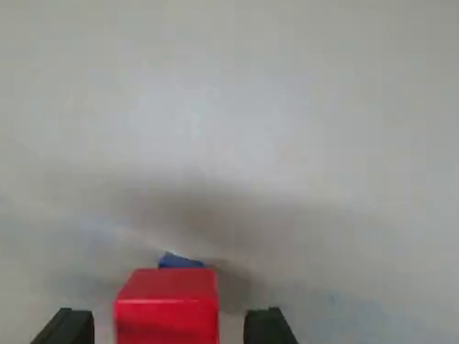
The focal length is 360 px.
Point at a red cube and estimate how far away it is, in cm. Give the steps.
Pixel: (165, 306)
Edge pixels: (116, 331), (218, 331)
Apparent span = 218 - 116 = 102 px
Physical span ≈ 4.7 cm
Depth = focal length · physical span / apparent span = 360 · 4.7 / 102 = 16.6 cm
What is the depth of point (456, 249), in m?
0.258
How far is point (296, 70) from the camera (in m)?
0.251
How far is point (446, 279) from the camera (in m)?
0.260
